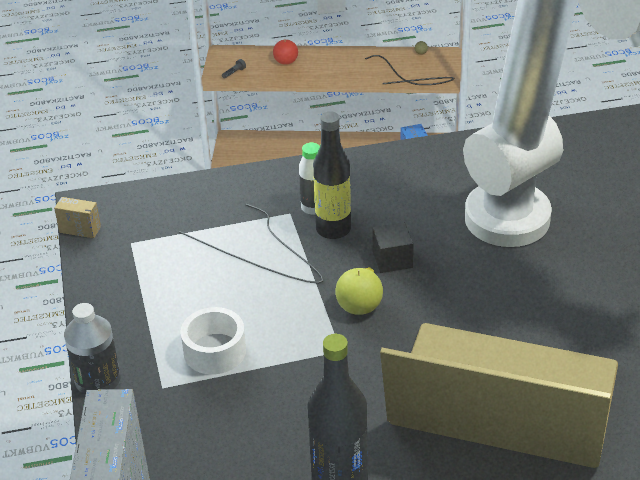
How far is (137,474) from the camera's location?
1678mm

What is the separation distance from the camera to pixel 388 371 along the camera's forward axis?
1744 millimetres

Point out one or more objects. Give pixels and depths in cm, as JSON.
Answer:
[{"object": "bottle", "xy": [337, 419], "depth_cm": 161.6}]

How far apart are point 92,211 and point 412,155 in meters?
0.586

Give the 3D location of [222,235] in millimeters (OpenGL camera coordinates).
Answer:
(-165, 8, -2188)

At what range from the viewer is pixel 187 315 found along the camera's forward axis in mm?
2045

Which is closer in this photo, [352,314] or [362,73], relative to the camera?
[352,314]

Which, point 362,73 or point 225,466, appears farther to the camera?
point 362,73

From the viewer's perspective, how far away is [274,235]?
2179 millimetres

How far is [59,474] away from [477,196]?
4.300ft

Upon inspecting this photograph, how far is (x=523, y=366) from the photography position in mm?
1924

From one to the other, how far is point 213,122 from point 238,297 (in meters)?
1.964

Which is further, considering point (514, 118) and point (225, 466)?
point (514, 118)

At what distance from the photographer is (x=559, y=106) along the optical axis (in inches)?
156.64

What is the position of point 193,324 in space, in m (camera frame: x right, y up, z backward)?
(-0.194, -0.130, -1.976)

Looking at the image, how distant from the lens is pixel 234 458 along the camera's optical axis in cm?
182.6

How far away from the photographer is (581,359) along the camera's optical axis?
1931 mm

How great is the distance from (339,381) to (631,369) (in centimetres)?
55.3
